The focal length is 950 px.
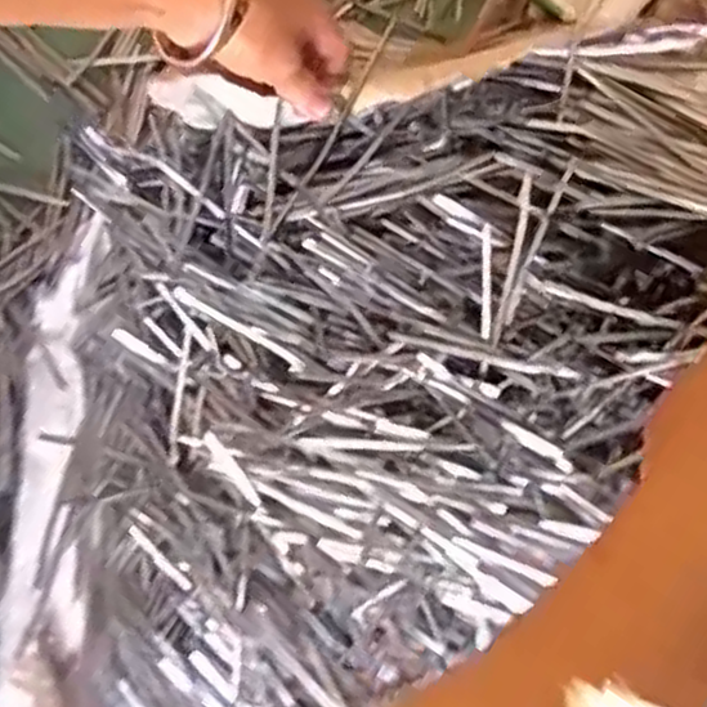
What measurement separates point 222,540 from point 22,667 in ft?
0.501

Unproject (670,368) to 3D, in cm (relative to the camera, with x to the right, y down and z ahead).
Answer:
(15.9, 0.7, 49.9)

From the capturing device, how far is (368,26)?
2.389 ft

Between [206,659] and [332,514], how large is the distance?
12.8 centimetres

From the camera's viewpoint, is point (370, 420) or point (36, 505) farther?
point (36, 505)

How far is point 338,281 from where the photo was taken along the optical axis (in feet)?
1.826

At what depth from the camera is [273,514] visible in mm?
542

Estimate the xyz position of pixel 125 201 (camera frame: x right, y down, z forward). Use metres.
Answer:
(-0.154, -0.103, 0.625)

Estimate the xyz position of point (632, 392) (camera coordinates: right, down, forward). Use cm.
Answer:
(14.6, 2.0, 51.8)

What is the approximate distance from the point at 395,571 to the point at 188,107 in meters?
0.301

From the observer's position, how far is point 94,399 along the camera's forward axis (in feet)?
2.083

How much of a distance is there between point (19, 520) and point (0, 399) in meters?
0.081

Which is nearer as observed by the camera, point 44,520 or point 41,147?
point 44,520

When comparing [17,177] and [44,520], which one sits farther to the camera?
[17,177]

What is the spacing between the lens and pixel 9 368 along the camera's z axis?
2.033 ft

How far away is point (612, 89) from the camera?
1.793ft

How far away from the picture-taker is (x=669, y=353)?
50.6 cm

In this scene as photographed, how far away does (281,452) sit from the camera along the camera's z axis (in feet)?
1.781

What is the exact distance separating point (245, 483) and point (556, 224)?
0.229 m

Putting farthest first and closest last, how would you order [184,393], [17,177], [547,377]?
[17,177] → [184,393] → [547,377]

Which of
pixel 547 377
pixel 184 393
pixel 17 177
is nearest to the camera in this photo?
pixel 547 377

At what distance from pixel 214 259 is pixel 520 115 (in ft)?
0.664

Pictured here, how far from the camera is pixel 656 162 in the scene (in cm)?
53.2
